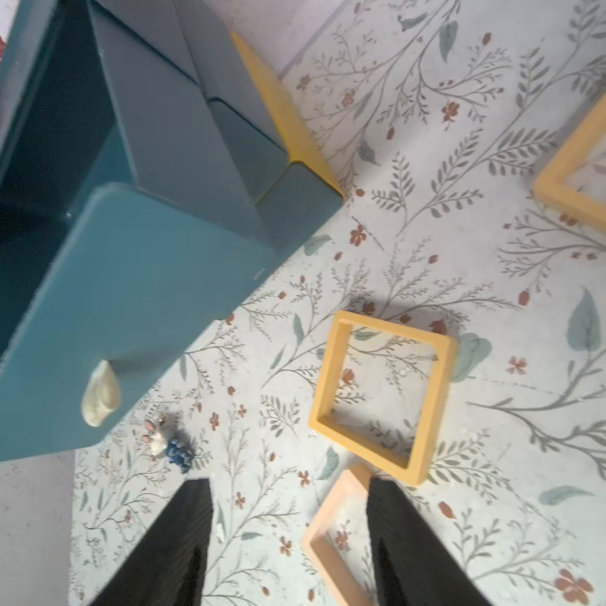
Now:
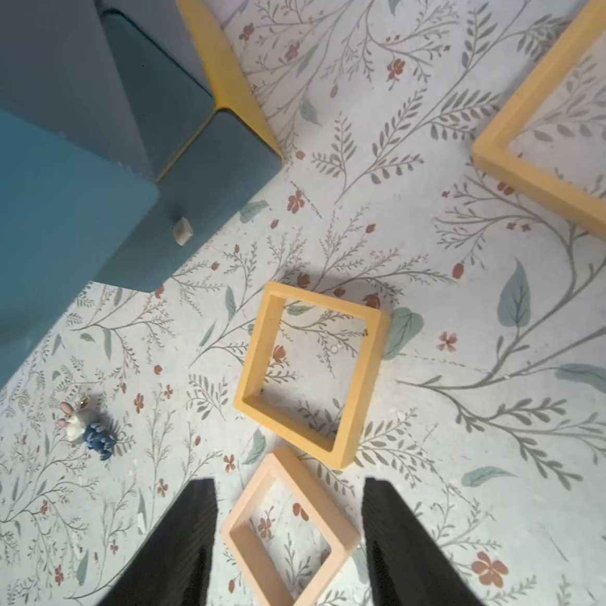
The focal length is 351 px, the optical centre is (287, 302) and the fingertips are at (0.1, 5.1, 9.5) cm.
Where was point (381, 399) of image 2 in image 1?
[452, 420]
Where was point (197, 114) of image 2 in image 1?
[273, 169]
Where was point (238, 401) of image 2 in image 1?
[312, 420]
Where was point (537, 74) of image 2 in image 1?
[597, 111]
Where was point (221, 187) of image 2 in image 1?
[289, 227]
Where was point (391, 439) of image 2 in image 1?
[464, 458]
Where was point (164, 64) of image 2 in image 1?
[251, 134]
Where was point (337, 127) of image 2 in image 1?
[395, 166]
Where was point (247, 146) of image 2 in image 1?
[314, 190]
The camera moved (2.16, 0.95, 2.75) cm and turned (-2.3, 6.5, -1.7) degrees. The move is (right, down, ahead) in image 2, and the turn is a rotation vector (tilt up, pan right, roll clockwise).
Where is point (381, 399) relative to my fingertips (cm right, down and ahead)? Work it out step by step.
Same point in image 1: (452, 420)
Lens distortion: small
Without the rotation = (452, 420) rotated by (2.3, -6.5, 1.7) degrees = (401, 404)
Shift in x = 401 - 381 = 20 px
Pixels from centre = 401 - 287 = 114 px
Depth = (focal length * move right - pixels from centre * move ahead) / shift = (351 * 2.16 - 114 * 2.75) / 20 = (758.16 - 313.5) / 20 = 444.66 / 20 = 22.2 cm
Right of the camera ~ 5.9 cm
Down from the camera ~ 5.7 cm
From the fingertips = (right, down, depth) - fingertips = (5.9, 5.7, 22.2) - (0.1, 5.1, 9.5) = (5.8, 0.6, 12.7) cm
Would closing now pinch that exact spot? no
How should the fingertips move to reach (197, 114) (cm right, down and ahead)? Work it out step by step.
Same point in image 1: (273, 169)
Lens distortion: small
Without the rotation = (273, 169) rotated by (2.3, -6.5, 1.7) degrees = (236, 150)
Shift in x = 236 - 197 = 39 px
Pixels from centre = 236 - 287 = -51 px
Depth = (focal length * move right - pixels from centre * move ahead) / shift = (351 * 2.16 - (-51) * 2.75) / 39 = (758.16 - (-140.25)) / 39 = 898.41 / 39 = 23.0 cm
Right of the camera ~ -5.9 cm
Down from the camera ~ -11.5 cm
From the fingertips = (right, down, depth) - fingertips = (-5.9, -11.5, 23.0) - (0.1, 5.1, 9.5) = (-6.0, -16.6, 13.5) cm
Would closing now pinch that exact spot? no
